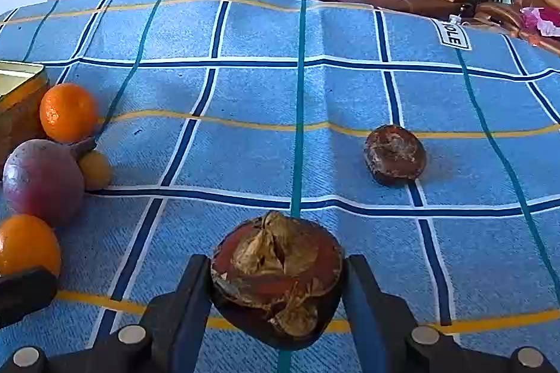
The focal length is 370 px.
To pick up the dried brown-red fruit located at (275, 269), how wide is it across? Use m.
0.041
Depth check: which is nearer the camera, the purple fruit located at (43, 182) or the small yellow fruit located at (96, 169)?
purple fruit
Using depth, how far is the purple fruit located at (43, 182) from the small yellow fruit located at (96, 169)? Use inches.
1.8
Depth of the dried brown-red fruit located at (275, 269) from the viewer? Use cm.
10.2
